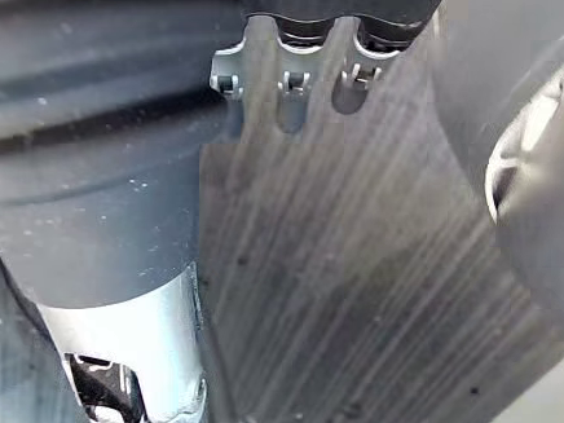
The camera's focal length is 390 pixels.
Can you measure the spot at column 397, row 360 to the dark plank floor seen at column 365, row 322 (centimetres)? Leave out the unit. 10.9
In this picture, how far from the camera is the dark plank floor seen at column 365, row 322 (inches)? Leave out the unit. 30.3
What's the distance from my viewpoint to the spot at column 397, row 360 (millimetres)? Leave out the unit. 795
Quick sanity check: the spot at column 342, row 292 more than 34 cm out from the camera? Yes
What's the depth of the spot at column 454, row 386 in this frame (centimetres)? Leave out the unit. 79.7
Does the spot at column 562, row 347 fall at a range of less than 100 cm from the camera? Yes
